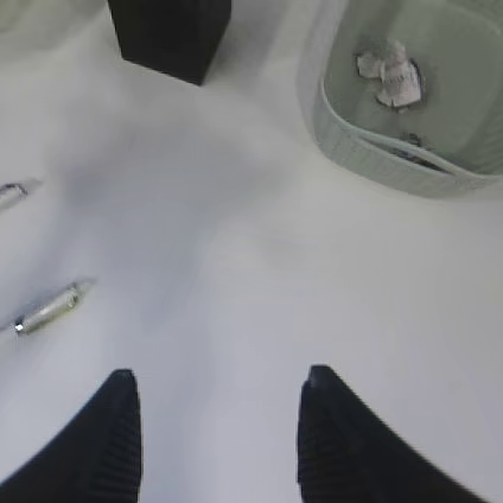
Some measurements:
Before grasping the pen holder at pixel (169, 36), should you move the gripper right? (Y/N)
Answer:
N
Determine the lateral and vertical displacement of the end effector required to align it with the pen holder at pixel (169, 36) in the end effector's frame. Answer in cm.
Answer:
The sideways and vertical offset from the gripper's axis to the pen holder at pixel (169, 36) is 2.6 cm left and 4.7 cm up.
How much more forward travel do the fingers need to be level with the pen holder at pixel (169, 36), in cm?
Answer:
The pen holder at pixel (169, 36) is 35.7 cm ahead.
